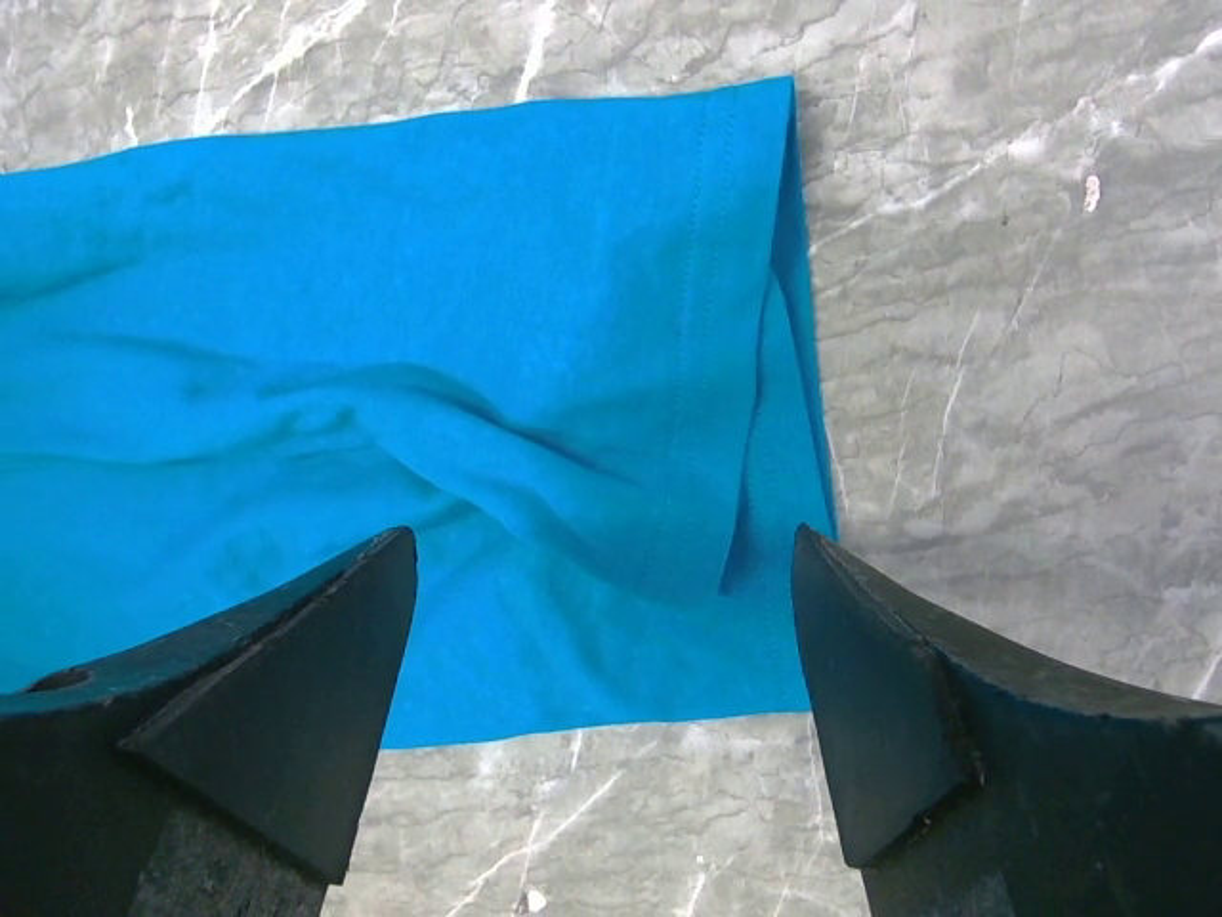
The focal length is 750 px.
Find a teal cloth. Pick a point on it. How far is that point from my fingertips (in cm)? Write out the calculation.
Where the fingertips would meet: pixel (598, 548), depth: about 14.9 cm
Teal cloth: pixel (510, 333), depth: about 22.1 cm
Forward = object depth - fingertip depth = 22.1 - 14.9 = 7.2 cm
Right of the fingertips: about -2.9 cm
Down from the fingertips: about -5.4 cm
Total distance = sqrt(forward^2 + right^2 + down^2) = sqrt(7.2^2 + (-2.9)^2 + (-5.4)^2) = 9.5 cm
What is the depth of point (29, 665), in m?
0.27
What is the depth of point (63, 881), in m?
0.06
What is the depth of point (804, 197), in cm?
20.3
